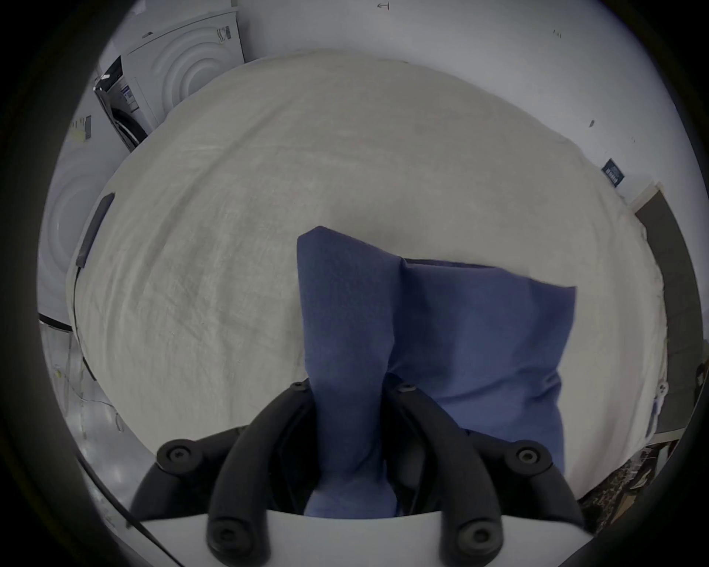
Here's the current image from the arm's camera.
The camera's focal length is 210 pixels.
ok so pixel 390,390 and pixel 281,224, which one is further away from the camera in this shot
pixel 281,224

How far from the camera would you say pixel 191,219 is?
about 0.179 meters

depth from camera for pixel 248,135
about 0.225 meters

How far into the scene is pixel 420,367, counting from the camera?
about 0.142 meters

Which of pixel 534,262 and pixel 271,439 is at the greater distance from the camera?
pixel 534,262

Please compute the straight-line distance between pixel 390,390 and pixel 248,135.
about 0.342 meters

